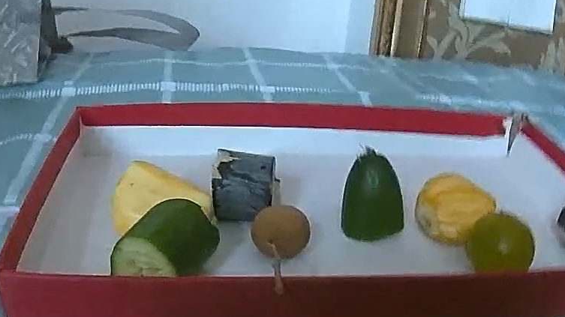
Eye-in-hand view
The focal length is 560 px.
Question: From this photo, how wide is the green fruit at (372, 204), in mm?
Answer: 31 mm

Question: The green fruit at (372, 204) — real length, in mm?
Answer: 47 mm

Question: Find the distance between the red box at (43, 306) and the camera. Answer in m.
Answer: 0.195 m

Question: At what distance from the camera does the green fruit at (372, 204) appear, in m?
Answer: 0.285 m

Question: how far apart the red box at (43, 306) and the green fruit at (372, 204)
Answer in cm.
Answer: 16.7 cm

